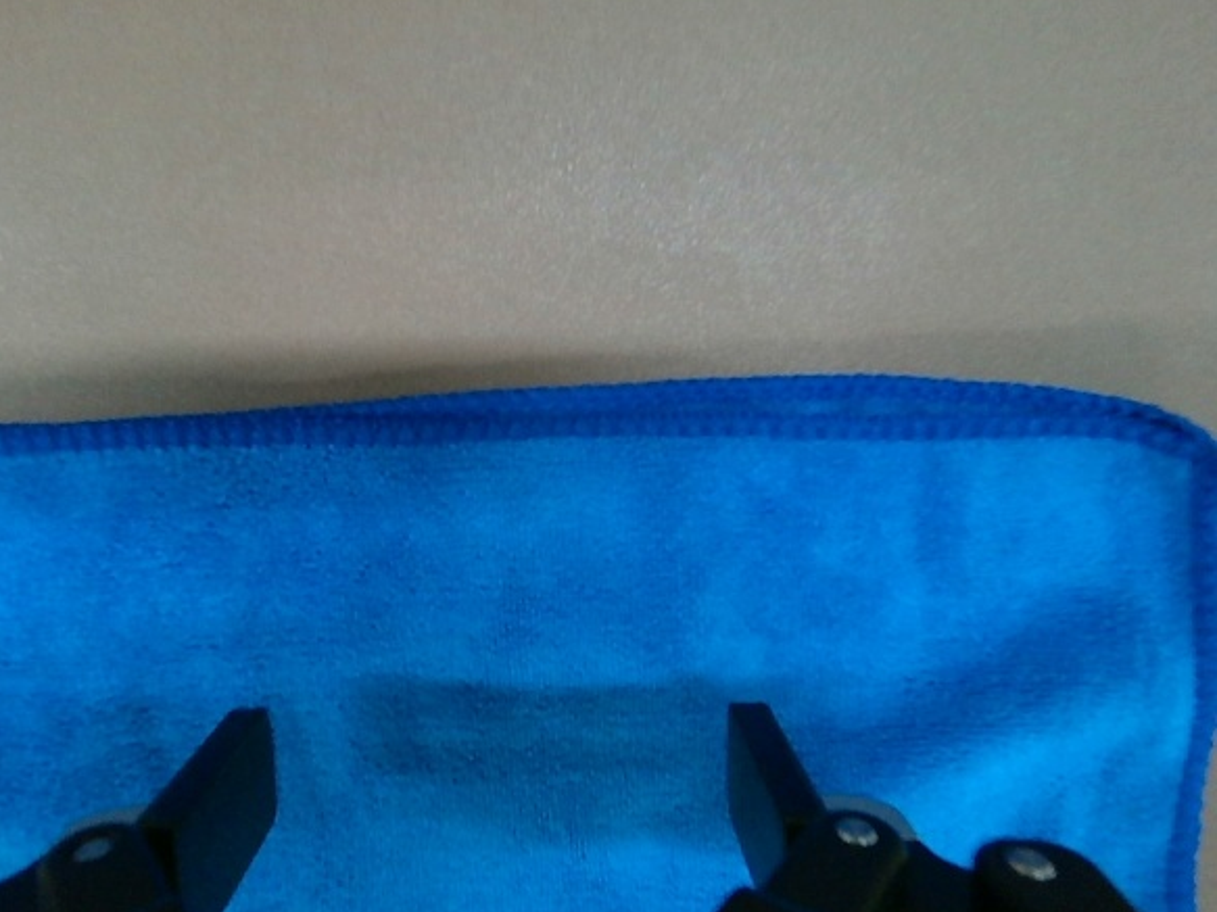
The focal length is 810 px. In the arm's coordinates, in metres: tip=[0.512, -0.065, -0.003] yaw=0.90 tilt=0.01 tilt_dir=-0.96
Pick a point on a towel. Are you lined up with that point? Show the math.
Towel: at (550, 618)
Spot straight below the gripper: (500, 725)
Gap right in the picture ≈ 0.010 m
Gap up in the picture ≈ 0.024 m
Picture right, in the arm's axes = (cos(yaw), sin(yaw)) = (cos(0.90), sin(0.90)) = (0.622, 0.783)
Picture up, in the arm's axes = (-sin(yaw), cos(yaw)) = (-0.783, 0.622)
Move = gap right × picture right + gap up × picture up = 0.010 × (0.622, 0.783) + 0.024 × (-0.783, 0.622) = (-0.013, 0.023) m
New position = tip + move = (0.512, -0.065) + (-0.013, 0.023) = (0.499, -0.042) m
Distance to move = √((-0.013)² + 0.023²) = 0.026 m
Lined up (within 0.02 m)? 0.026 ≥ 0.02, so no
